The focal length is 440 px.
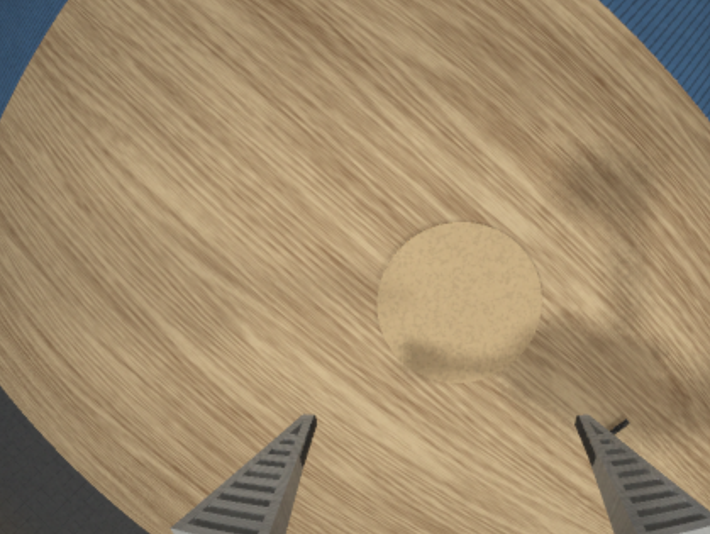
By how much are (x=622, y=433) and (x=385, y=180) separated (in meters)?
0.251

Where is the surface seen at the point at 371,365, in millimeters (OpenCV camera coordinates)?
(10, 64, 280)

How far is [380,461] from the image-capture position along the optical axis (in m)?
0.292

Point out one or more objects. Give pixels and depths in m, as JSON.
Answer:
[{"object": "coaster", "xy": [460, 302], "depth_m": 0.262}]

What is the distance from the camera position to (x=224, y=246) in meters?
0.280

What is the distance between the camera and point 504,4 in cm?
23.1

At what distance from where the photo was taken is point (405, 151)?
0.255m

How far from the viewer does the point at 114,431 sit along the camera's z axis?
0.320 m

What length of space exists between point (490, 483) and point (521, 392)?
0.079 m

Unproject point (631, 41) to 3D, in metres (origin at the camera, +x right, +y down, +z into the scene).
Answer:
(0.176, -0.153, 0.222)

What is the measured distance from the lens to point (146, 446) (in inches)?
12.51

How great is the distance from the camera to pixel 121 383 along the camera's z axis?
0.310m

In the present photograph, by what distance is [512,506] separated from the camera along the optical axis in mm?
286

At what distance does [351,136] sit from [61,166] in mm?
232

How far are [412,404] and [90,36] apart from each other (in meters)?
0.366
